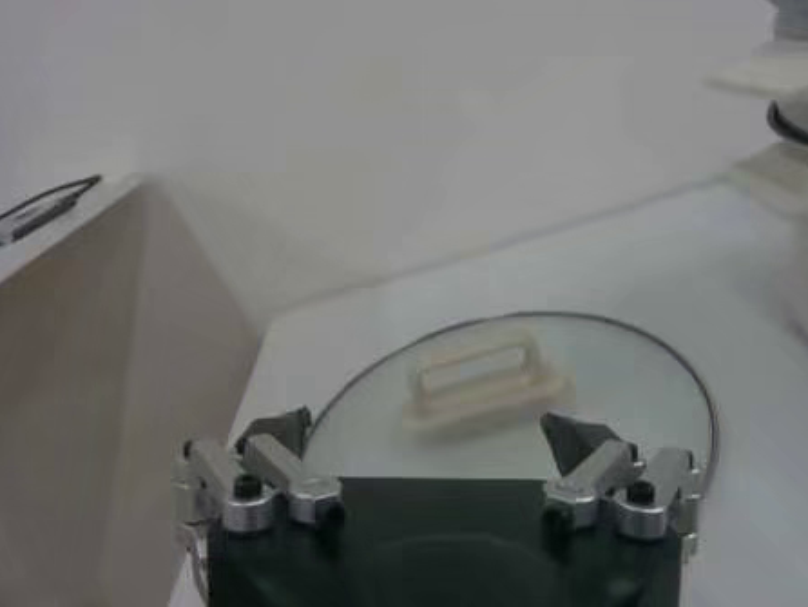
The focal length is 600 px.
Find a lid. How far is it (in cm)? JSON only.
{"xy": [435, 414], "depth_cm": 38.8}
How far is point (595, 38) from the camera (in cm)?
58.0
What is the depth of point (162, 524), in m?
0.824
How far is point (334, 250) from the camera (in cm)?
66.7
